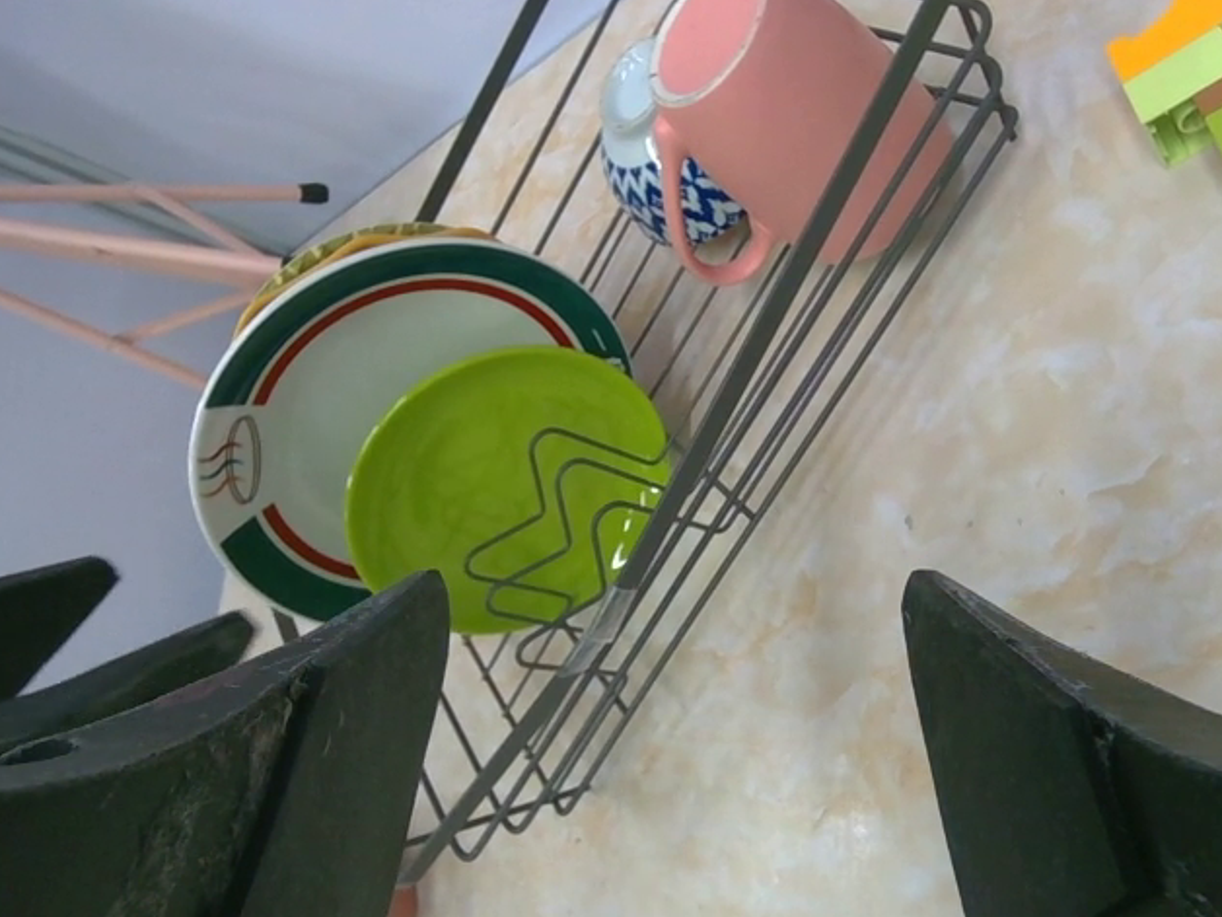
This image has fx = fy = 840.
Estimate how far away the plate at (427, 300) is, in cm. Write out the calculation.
Real span: about 17.9 cm
Edge pixels: (211, 543), (537, 259)
Span in the image = sqrt((537 - 211)^2 + (543 - 259)^2) = 432 px
Depth = focal length * real span / span in the image = 840 * 17.9 / 432 = 34.8 cm
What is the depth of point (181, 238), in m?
0.729
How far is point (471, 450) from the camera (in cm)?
36.5
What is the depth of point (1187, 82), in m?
0.273
